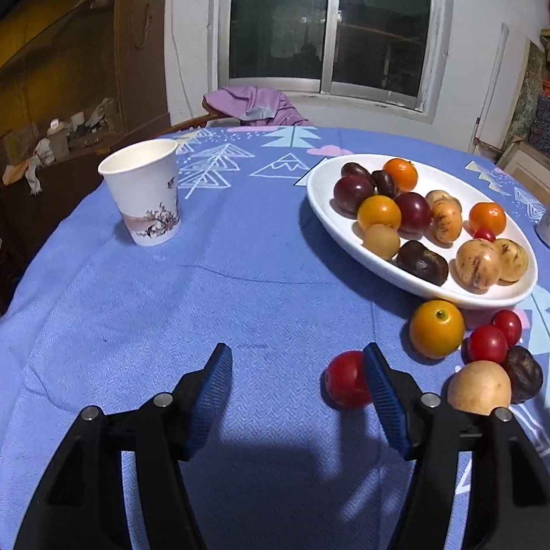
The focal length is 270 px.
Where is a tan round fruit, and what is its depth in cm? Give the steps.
Location: (380, 239)
Endpoints: (367, 230), (398, 250)
Span in pixels = sqrt((398 - 367)^2 + (250 - 230)^2) = 37 px
Actual span: about 2.8 cm
Depth = focal length * actual span / span in pixels = 270 * 2.8 / 37 = 20.4 cm
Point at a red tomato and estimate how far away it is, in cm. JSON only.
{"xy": [344, 380], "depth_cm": 12.1}
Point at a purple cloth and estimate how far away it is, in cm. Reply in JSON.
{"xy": [253, 105], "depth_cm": 84.7}
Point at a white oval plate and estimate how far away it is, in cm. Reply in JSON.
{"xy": [325, 175], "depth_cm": 26.4}
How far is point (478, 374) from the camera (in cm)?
12.0
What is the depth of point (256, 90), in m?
0.829
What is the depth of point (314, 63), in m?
1.004
